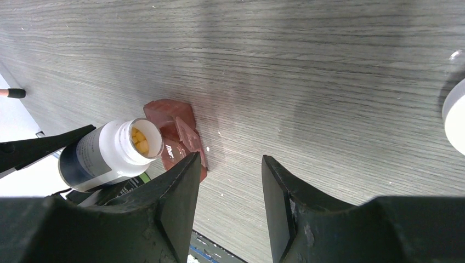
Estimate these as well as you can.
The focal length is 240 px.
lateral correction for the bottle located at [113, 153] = left
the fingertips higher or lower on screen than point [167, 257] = higher
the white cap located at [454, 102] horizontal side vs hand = right
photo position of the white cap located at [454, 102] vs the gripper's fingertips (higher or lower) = higher
